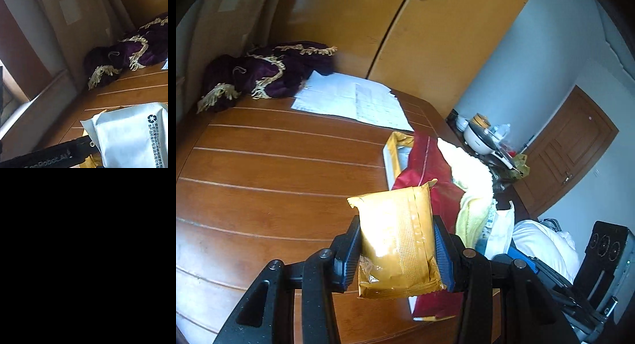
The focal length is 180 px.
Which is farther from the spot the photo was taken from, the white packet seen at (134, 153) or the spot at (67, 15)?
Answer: the spot at (67, 15)
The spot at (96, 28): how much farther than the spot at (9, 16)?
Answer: 11.9 cm
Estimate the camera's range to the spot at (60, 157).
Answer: 12.3 cm
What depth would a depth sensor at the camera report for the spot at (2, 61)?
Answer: 47.8 cm
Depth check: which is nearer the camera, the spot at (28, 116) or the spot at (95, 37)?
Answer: the spot at (28, 116)
